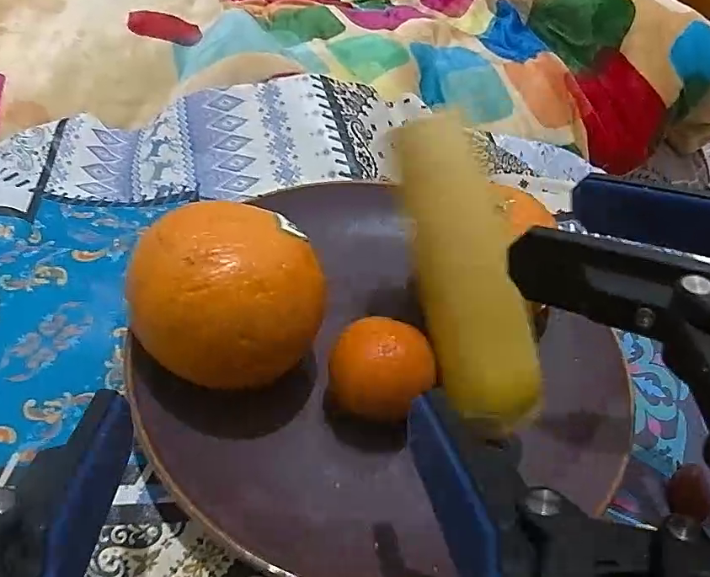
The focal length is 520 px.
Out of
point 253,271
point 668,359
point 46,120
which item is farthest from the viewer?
point 46,120

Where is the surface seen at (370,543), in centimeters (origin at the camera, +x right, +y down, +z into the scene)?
(0.7, 7.6, 14.2)

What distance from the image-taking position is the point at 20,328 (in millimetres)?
178

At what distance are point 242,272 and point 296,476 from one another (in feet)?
0.223

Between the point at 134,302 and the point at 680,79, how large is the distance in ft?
2.146

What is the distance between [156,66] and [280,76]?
13.4 cm

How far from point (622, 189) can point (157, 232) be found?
0.468ft

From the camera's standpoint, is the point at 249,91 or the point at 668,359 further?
the point at 249,91

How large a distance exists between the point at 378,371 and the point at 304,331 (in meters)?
0.027

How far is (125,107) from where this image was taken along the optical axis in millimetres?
385

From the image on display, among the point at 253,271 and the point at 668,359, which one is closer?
the point at 668,359

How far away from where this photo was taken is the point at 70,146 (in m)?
0.340

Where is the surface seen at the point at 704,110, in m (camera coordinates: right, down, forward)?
(0.524, -0.244, 0.598)

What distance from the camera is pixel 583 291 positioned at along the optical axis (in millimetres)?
106

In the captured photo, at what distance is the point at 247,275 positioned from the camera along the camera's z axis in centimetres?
15.1

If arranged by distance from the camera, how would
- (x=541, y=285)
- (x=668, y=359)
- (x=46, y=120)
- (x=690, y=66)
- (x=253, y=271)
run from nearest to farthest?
(x=668, y=359) → (x=541, y=285) → (x=253, y=271) → (x=46, y=120) → (x=690, y=66)

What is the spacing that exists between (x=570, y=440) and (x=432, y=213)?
100mm

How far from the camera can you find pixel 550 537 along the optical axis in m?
0.070

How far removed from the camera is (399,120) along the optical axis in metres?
0.431

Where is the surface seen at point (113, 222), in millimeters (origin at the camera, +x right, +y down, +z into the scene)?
(-159, -43, 315)

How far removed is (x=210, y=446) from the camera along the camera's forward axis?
0.512 feet

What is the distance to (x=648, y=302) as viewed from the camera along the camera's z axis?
3.66 inches

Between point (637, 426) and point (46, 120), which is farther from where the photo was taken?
point (46, 120)
